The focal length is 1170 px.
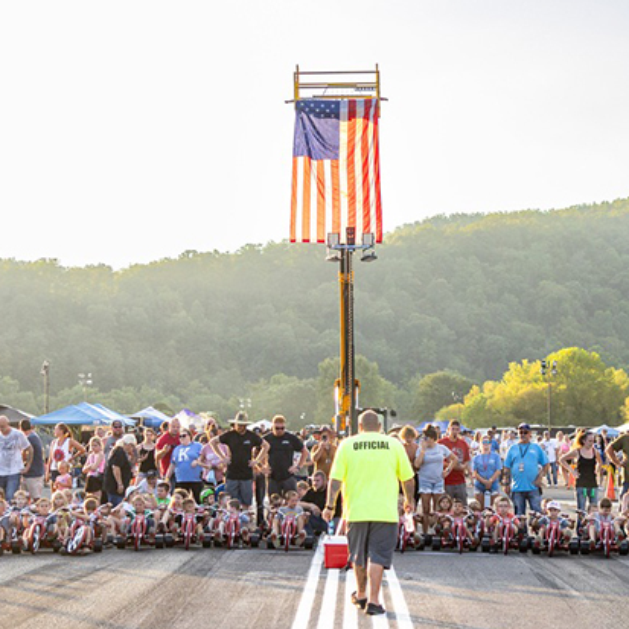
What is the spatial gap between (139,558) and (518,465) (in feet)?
17.7

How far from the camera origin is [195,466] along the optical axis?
17.8 metres

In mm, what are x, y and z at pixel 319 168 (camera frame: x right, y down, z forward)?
(116, -3376, 27313)

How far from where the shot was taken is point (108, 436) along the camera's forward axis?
19.4 m

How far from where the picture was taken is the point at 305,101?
92.2 feet

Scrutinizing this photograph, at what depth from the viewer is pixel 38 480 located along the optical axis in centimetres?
1843

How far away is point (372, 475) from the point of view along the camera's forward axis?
10.2 meters

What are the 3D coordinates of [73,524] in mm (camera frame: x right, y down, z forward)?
(-3215, 2819, 15690)

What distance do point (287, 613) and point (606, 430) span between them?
4043 cm

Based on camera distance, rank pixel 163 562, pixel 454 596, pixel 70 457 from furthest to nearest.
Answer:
1. pixel 70 457
2. pixel 163 562
3. pixel 454 596

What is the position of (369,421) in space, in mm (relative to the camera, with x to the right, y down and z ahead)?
(501, 974, 10603)

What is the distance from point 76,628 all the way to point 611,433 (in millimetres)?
42386

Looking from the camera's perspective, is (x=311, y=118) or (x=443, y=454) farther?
(x=311, y=118)

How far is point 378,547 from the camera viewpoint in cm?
1013

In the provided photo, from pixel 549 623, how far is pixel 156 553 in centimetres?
711

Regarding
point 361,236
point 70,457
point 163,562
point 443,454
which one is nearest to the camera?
point 163,562

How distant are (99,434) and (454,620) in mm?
10332

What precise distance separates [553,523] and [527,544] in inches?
18.7

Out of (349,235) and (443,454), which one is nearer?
(443,454)

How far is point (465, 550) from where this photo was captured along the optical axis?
15886 mm

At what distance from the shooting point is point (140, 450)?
65.2 feet

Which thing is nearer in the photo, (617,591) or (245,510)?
(617,591)

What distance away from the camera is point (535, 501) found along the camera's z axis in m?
16.4
